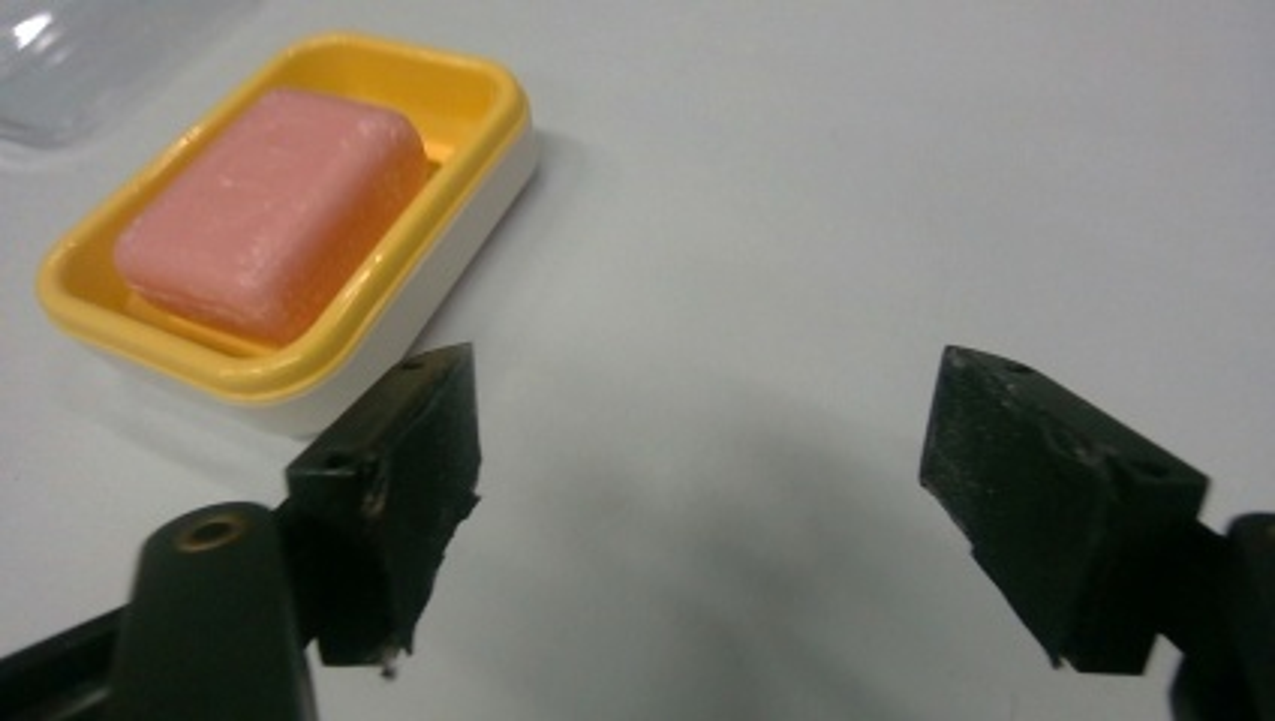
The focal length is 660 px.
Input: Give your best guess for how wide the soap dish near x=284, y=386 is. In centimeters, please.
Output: about 13.3 centimetres
